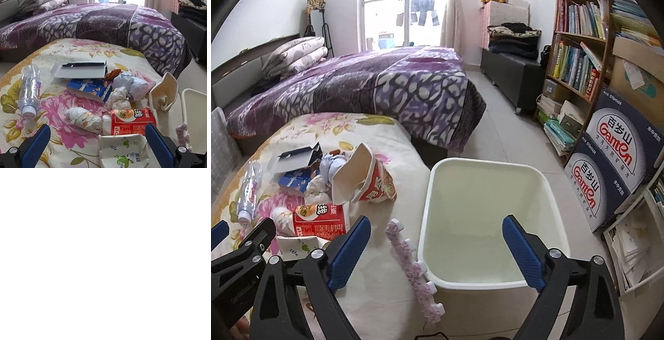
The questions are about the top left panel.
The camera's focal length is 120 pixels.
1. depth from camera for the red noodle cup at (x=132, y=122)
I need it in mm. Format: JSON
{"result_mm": 186}
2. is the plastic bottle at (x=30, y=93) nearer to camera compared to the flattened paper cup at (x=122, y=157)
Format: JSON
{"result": false}
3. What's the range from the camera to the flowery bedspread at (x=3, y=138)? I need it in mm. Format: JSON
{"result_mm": 179}
